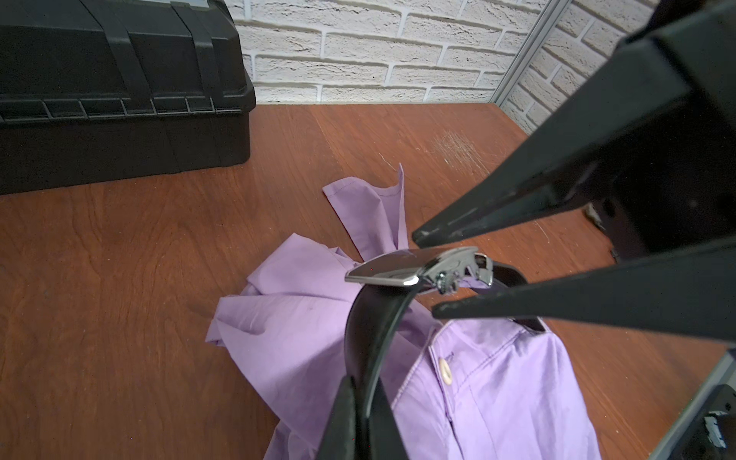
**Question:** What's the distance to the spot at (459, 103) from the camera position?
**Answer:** 73.5 centimetres

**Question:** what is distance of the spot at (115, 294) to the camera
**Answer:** 27.4 centimetres

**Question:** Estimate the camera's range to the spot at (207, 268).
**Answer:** 31.1 centimetres

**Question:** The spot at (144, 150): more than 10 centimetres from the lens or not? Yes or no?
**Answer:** Yes

